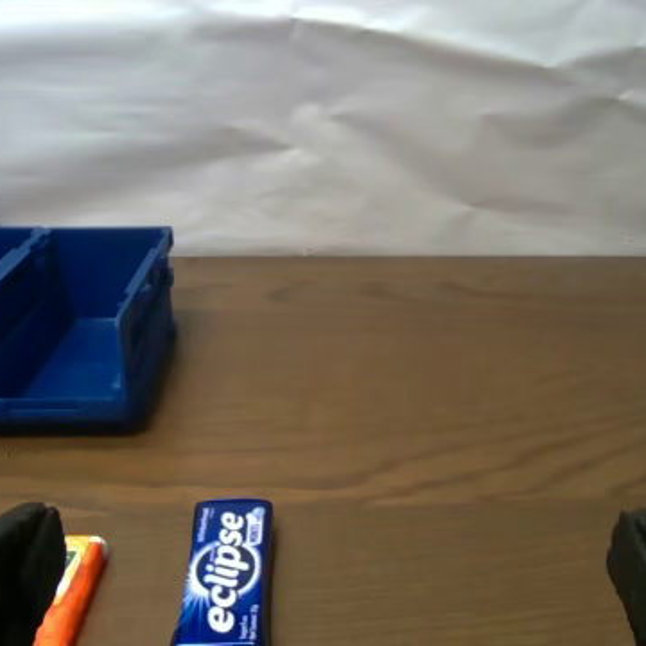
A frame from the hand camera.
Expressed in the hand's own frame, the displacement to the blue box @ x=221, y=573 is fifty-six millimetres to the left, one hundred forty-three millimetres down and one hundred two millimetres forward.
